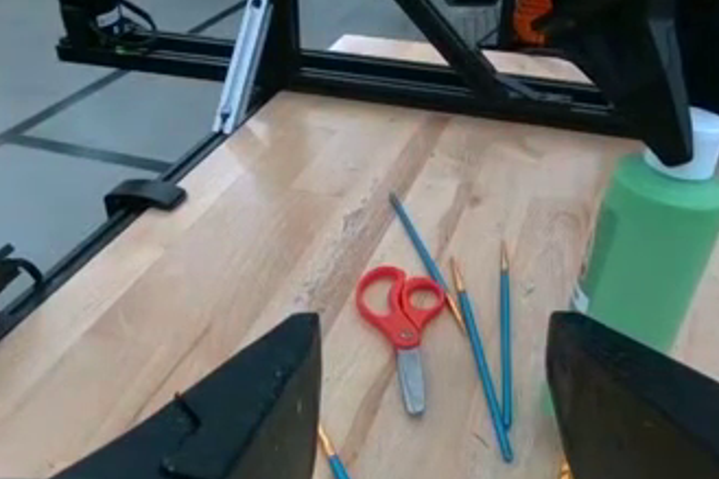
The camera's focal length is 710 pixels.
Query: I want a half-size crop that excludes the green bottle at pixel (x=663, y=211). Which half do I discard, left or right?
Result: right
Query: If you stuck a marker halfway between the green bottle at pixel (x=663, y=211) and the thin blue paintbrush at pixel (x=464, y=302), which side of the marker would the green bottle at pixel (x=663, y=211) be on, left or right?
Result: right
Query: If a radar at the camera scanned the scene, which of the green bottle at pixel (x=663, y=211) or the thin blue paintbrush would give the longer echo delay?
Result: the thin blue paintbrush
